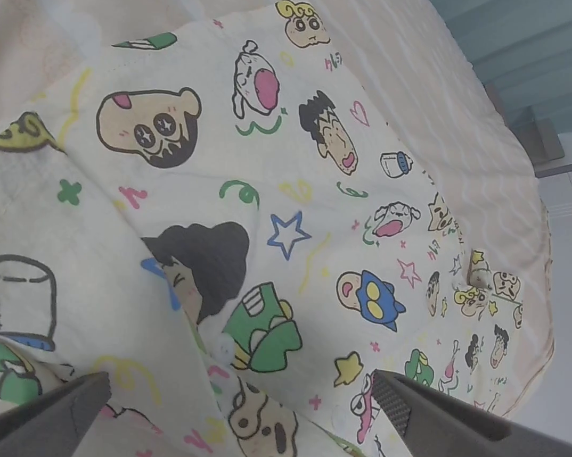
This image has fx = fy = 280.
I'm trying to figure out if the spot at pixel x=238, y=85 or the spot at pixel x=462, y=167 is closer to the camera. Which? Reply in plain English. Comparing the spot at pixel x=238, y=85 and the spot at pixel x=462, y=167, the smaller distance from the camera belongs to the spot at pixel x=238, y=85.
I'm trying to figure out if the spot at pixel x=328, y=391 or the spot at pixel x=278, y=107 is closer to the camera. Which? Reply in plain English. Comparing the spot at pixel x=328, y=391 and the spot at pixel x=278, y=107, the smaller distance from the camera belongs to the spot at pixel x=328, y=391.
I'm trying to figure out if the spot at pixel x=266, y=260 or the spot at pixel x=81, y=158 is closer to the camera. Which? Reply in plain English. Comparing the spot at pixel x=266, y=260 and the spot at pixel x=81, y=158, the smaller distance from the camera belongs to the spot at pixel x=81, y=158.
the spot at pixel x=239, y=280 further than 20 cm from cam no
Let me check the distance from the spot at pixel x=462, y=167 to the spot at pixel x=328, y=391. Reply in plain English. The direct distance between the spot at pixel x=462, y=167 and the spot at pixel x=328, y=391 works out to 38.9 cm.
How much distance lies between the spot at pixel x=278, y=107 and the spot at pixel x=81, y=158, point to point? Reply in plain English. From the spot at pixel x=278, y=107 to the spot at pixel x=81, y=158 it is 11.3 cm.
